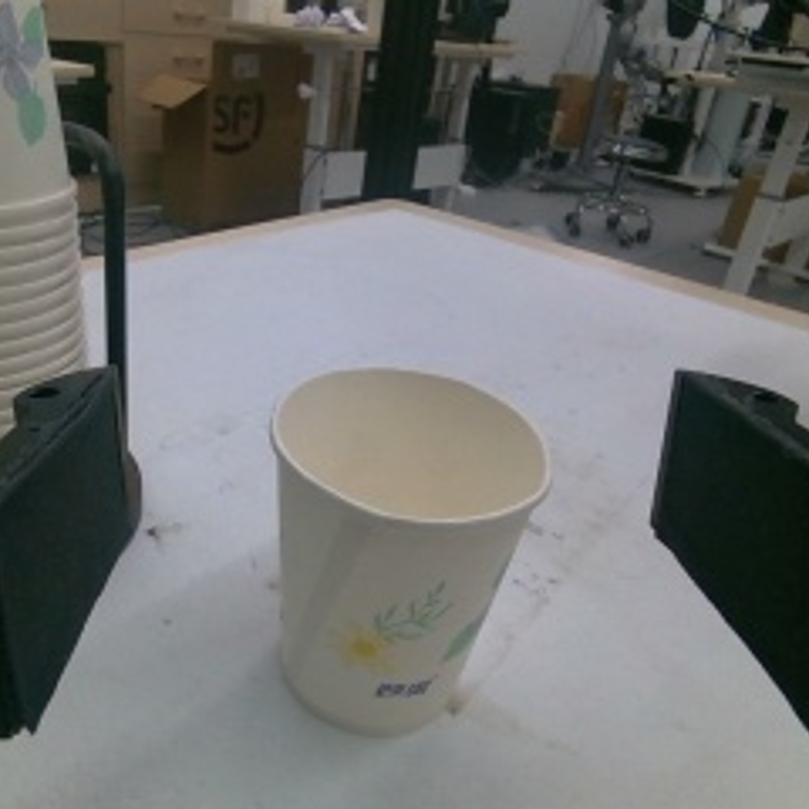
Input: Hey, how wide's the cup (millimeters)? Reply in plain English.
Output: That'd be about 56mm.
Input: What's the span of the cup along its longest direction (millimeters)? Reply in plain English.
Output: 97mm or so.
